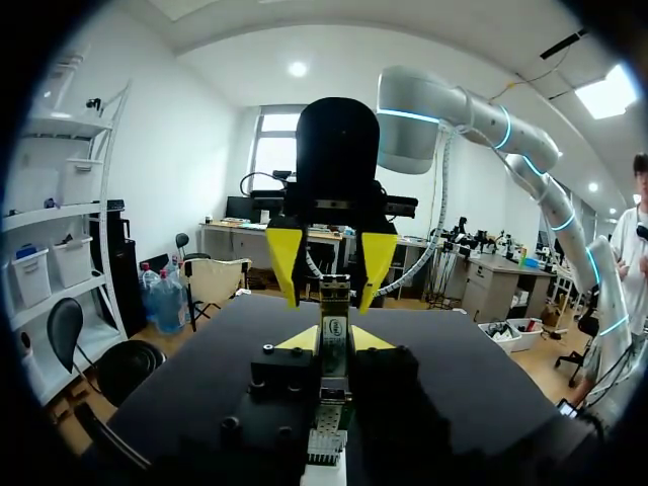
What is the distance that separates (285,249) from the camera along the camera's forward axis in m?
0.144

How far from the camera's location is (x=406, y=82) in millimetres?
217

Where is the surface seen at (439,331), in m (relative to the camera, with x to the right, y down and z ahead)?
(0.264, 0.209, 0.454)

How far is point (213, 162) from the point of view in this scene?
2454mm

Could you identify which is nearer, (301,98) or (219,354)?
(219,354)

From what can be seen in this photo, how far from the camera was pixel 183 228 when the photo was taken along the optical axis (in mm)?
2090

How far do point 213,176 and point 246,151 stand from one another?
73.8cm

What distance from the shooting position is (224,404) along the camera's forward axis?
20.3cm

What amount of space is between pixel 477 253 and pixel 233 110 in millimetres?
3768

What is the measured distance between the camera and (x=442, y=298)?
2.310 metres

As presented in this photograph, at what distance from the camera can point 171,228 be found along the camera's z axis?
6.170 ft

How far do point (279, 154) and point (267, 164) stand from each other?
24.7 cm

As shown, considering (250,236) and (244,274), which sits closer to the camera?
(244,274)

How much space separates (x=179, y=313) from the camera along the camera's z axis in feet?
4.248

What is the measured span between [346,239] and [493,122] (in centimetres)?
223.4

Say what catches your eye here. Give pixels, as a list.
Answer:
- optical module [335,322]

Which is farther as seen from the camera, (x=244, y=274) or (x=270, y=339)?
(x=244, y=274)

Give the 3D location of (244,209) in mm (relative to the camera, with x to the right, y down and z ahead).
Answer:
(-1324, -571, 2933)
